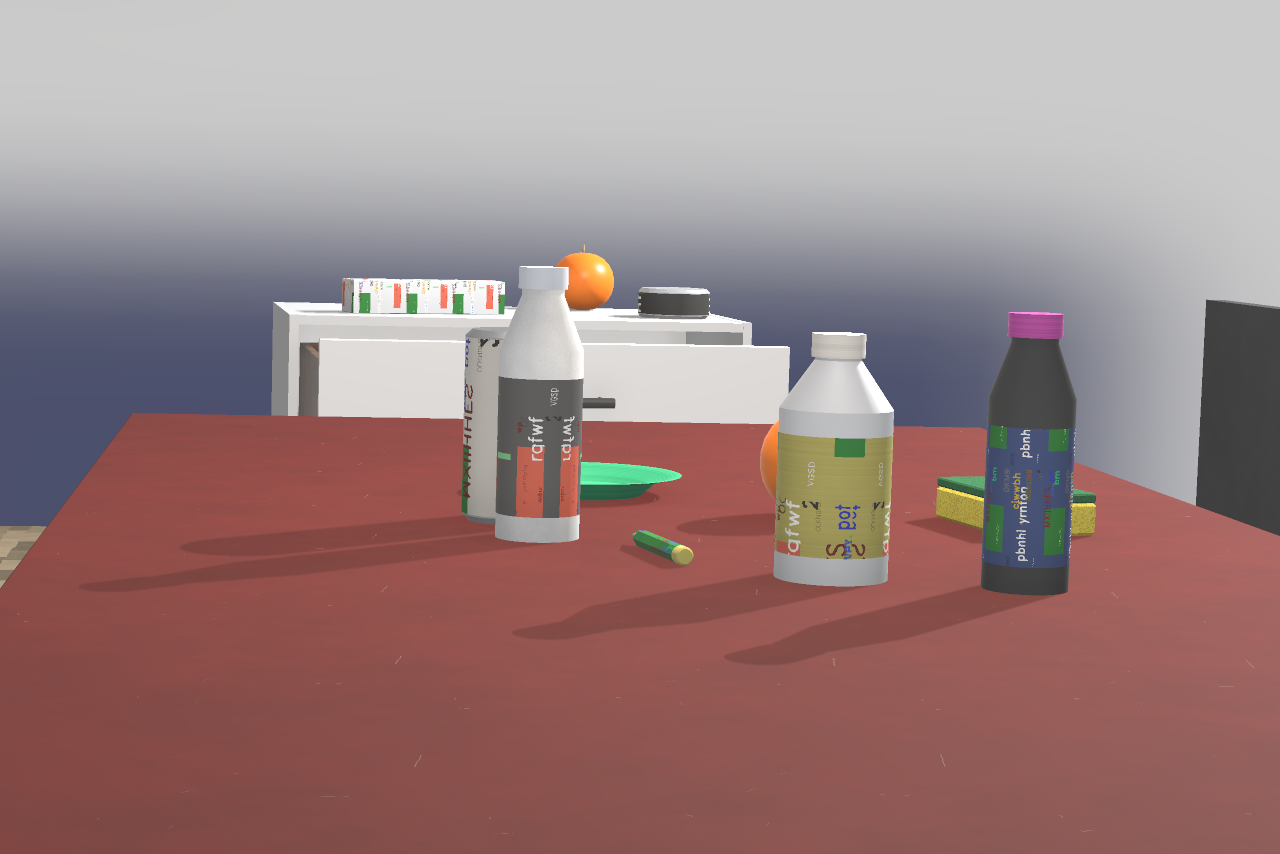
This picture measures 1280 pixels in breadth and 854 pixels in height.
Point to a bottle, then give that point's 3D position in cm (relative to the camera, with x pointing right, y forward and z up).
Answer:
(540, 414), at (-5.9, 149.7, 0.7)

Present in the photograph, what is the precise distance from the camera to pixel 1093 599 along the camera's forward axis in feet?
4.430

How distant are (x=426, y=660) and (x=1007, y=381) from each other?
1.314 feet

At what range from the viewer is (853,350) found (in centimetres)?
137.6

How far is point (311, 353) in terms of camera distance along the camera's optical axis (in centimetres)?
270.5

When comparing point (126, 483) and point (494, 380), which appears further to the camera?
point (126, 483)

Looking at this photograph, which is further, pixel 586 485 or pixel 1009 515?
pixel 586 485

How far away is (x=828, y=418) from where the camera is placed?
4.468 ft

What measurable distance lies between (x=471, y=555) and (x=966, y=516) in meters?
0.367

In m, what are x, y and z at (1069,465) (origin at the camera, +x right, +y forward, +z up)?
(0.233, 1.362, -0.021)

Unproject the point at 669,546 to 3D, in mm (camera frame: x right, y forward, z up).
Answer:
(17, 1442, -69)

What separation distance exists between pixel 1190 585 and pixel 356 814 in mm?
699

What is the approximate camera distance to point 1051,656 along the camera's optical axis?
1176 mm

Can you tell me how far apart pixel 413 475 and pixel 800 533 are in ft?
1.734

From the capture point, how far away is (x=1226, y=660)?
3.868 ft

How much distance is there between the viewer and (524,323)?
59.12 inches

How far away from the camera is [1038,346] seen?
1.356 meters

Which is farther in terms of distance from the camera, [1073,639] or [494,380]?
[494,380]
